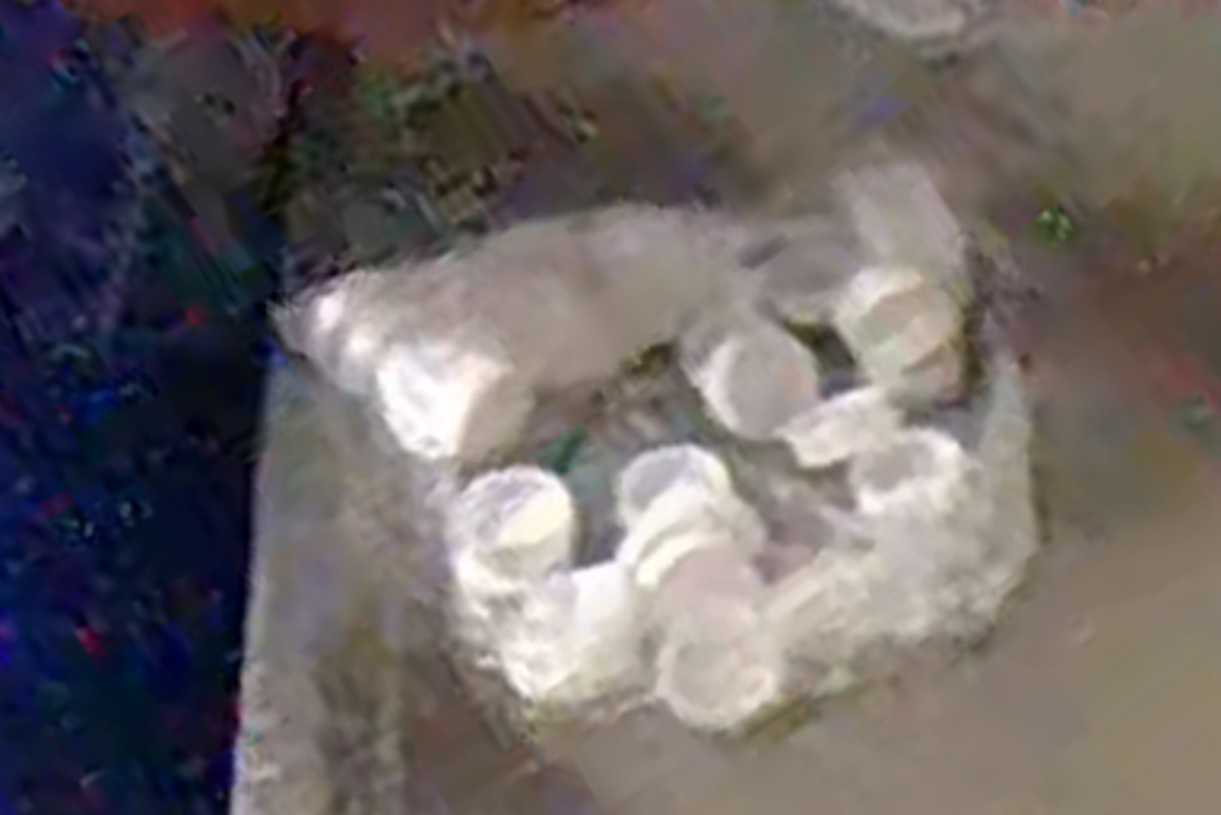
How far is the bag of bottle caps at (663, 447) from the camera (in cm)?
71.4
